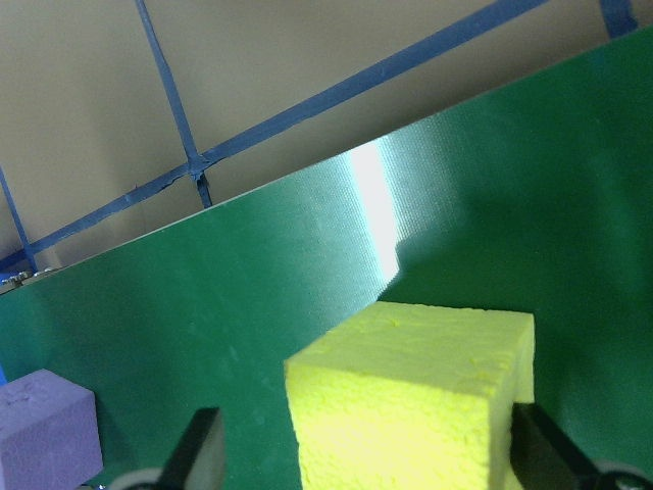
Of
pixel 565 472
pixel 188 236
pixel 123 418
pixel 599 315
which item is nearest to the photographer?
pixel 565 472

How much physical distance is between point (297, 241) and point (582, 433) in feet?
0.40

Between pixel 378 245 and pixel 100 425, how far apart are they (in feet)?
0.78

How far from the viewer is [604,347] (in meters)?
0.14

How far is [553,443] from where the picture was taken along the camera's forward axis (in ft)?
0.39

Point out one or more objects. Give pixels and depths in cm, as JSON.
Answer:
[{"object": "yellow block", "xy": [418, 399], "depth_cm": 11.7}]

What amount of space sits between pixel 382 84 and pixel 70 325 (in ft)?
0.77

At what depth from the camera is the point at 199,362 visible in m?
0.24

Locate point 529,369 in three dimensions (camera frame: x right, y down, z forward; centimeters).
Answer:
(6.3, 4.0, 15.0)

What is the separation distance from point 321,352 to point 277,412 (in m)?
0.10

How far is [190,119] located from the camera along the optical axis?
12.17 inches

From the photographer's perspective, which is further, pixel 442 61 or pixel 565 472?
pixel 442 61

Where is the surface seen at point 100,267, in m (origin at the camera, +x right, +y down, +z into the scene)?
(-0.129, 0.013, 0.265)

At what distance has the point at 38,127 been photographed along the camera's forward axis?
1.306 feet

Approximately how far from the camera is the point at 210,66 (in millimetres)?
292

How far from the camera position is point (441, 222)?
16.2 cm

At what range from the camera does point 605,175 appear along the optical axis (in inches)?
5.32

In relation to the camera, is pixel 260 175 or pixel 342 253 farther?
pixel 260 175
